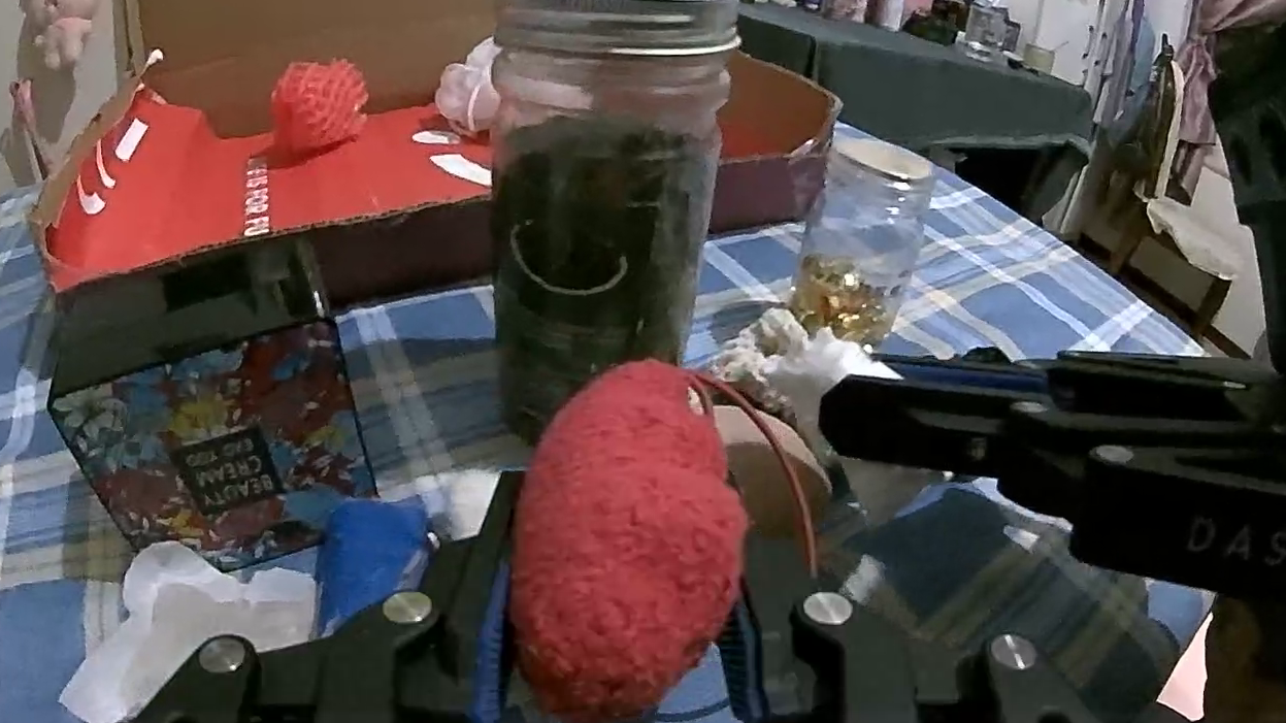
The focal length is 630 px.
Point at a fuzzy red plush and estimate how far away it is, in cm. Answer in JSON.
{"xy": [627, 538], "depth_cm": 8.0}
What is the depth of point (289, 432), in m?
0.125
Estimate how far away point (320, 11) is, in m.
0.365
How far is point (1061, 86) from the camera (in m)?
1.224
